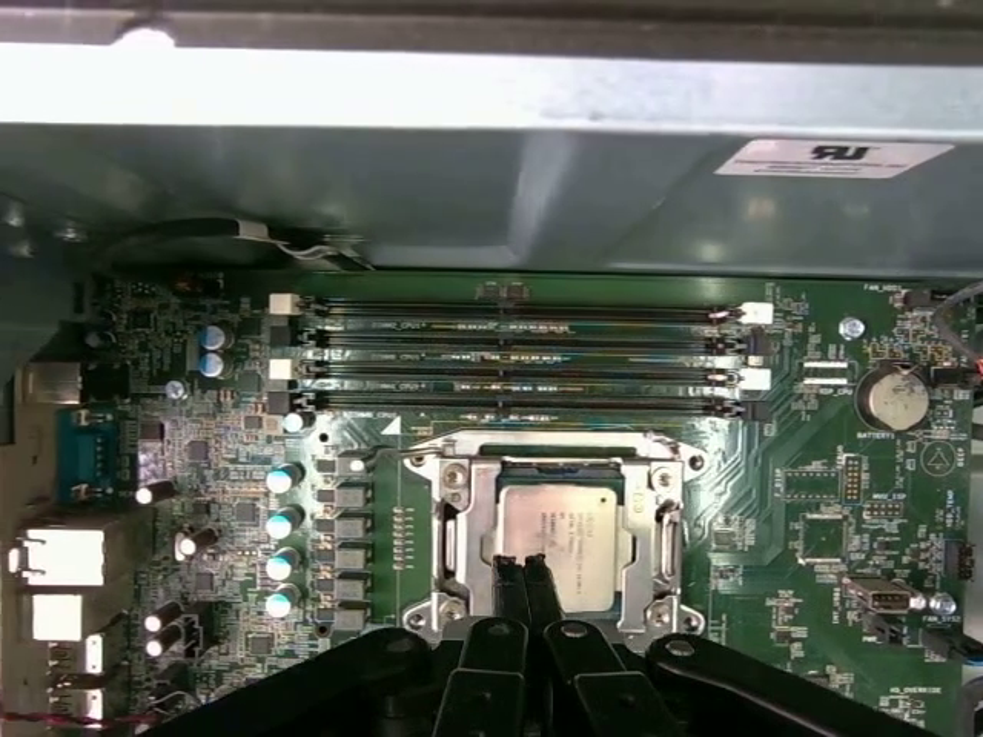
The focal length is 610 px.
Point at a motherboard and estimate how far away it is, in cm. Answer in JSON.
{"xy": [304, 453], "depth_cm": 20.9}
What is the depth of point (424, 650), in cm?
10.5
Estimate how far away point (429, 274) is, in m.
0.207
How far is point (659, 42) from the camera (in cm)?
5.6
